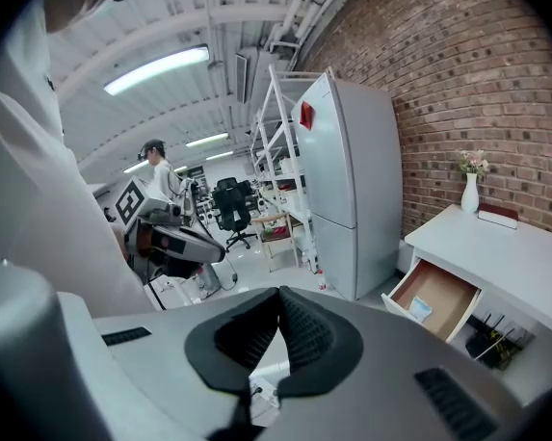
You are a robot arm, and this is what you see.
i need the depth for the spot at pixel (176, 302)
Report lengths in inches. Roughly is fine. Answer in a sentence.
From the lens, the spot at pixel (176, 302) is about 61 inches away.
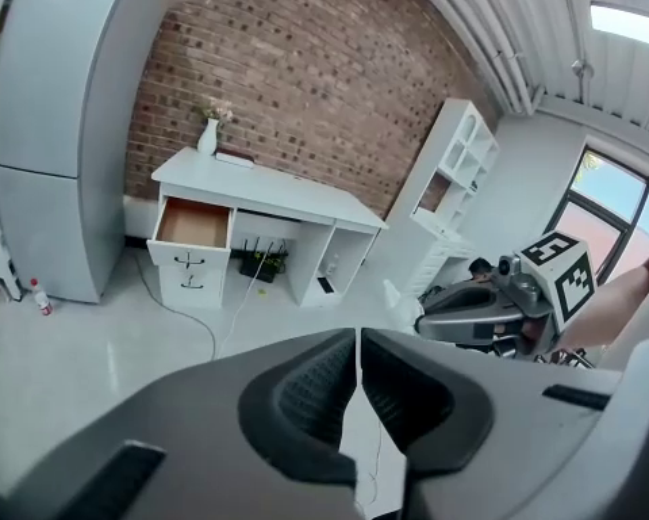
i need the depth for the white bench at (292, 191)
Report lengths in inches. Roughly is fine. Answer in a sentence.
From the lens, the white bench at (292, 191) is about 48 inches away.
